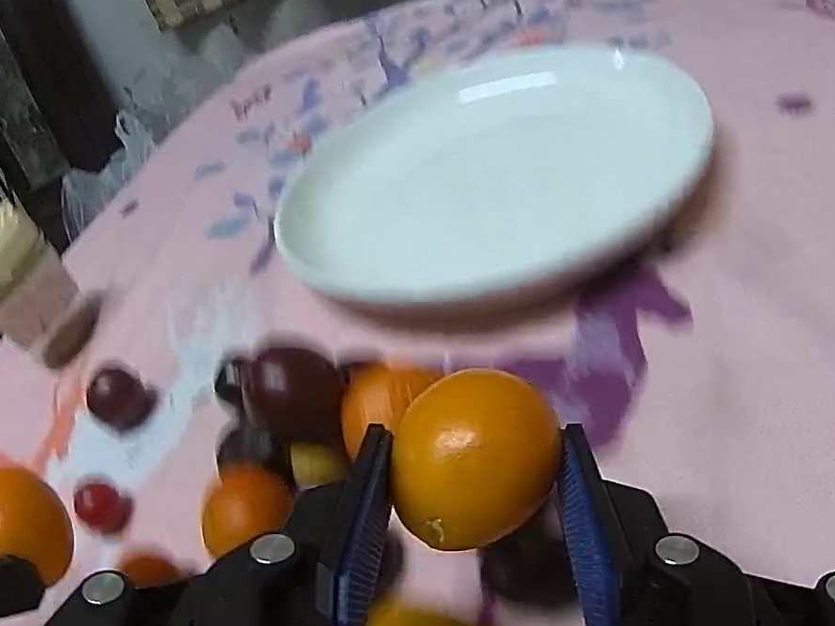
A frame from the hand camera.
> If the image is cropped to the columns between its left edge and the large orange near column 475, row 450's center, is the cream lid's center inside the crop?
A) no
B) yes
B
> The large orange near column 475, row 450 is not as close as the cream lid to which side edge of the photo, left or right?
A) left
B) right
A
